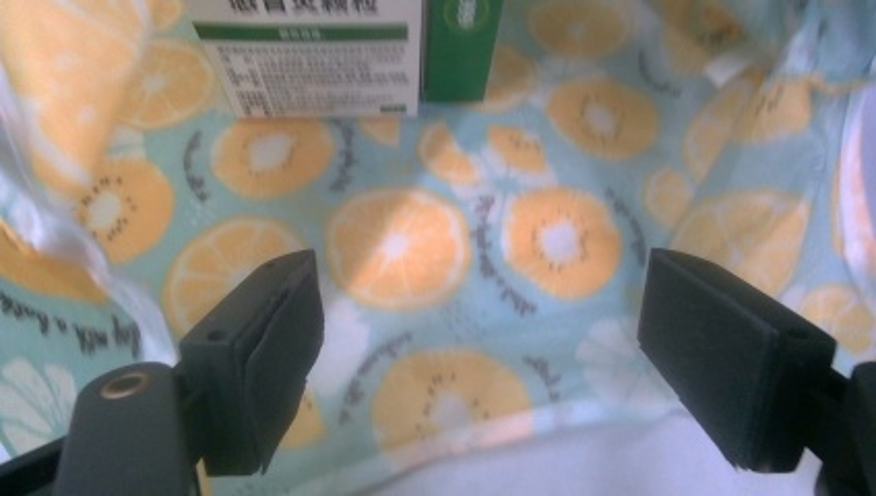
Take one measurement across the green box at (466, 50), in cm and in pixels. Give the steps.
Real size ≈ 2.6 cm
Edge pixels: (426, 48), (492, 52)
Size in the image = √((492 − 426)² + (52 − 48)²) = 66 px
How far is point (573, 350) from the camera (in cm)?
15.0
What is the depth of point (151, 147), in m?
0.174
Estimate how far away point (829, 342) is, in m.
0.063
